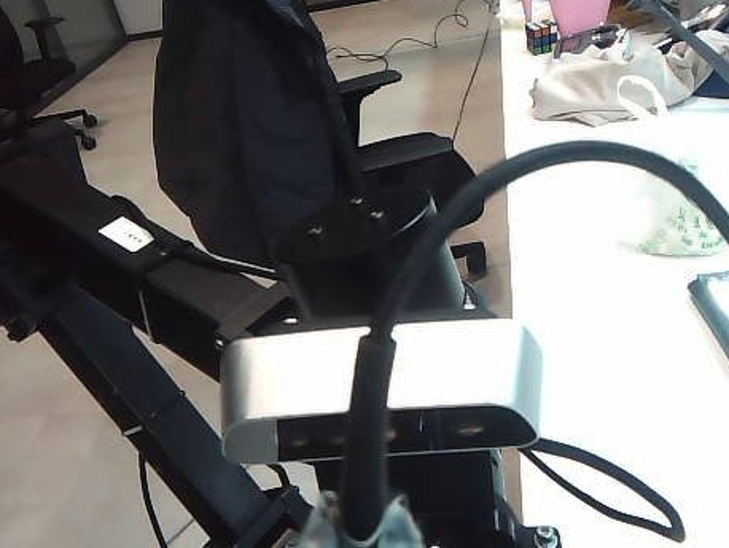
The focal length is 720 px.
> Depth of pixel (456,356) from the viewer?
That's 16.8 centimeters.
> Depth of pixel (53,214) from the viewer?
That's 40.5 centimeters.
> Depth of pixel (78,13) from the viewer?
That's 499.7 centimeters.
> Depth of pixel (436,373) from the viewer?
That's 16.7 centimeters.
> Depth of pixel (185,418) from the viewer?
That's 49.6 centimeters.
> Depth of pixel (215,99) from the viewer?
That's 154.5 centimeters.
